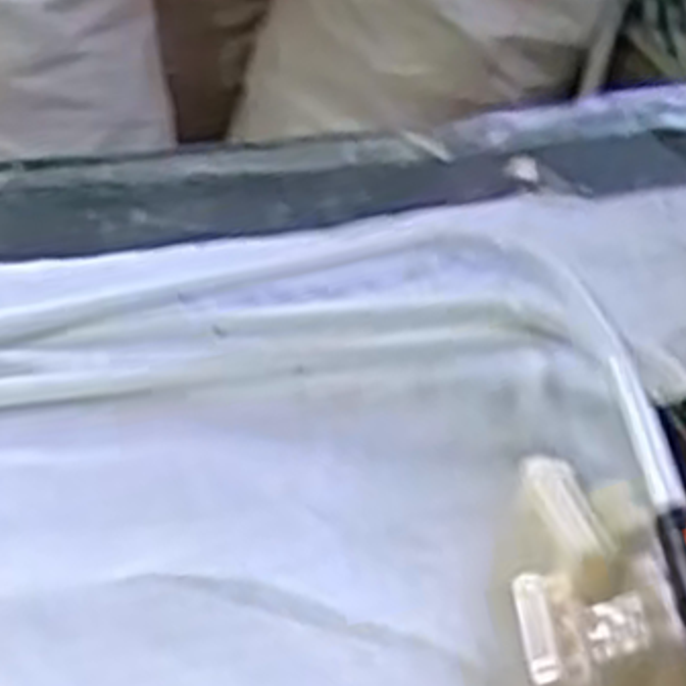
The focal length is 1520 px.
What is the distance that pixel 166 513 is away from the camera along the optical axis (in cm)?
81.6

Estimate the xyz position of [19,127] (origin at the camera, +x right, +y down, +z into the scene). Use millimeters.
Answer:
(-325, -215, 1507)

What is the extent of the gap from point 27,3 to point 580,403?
77.7 centimetres

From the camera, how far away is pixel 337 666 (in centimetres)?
77.0

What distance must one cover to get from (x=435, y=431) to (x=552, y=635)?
186 mm

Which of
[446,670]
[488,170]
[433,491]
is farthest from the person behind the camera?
[488,170]

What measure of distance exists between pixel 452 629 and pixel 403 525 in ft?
0.226

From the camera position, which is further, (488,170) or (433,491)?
(488,170)

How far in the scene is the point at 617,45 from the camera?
1698 millimetres

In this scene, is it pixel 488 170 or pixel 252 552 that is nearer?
pixel 252 552

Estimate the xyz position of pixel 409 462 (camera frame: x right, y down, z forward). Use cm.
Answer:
(3.7, 6.6, 87.8)

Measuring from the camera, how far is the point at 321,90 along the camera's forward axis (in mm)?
1715

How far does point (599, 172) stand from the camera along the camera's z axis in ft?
3.660

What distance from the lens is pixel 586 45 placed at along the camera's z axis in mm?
1641

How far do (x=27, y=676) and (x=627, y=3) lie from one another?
1117mm

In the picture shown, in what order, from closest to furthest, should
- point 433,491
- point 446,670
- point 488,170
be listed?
point 446,670, point 433,491, point 488,170

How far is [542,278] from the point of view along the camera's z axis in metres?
0.930

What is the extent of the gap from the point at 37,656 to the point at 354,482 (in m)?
0.200

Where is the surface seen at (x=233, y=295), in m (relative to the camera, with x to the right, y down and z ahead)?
(-0.065, -0.029, 0.910)

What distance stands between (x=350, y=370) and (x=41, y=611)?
0.235 meters

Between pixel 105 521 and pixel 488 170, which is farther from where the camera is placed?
pixel 488 170

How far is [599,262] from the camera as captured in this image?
1021 millimetres

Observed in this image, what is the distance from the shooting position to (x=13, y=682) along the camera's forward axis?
0.740 meters
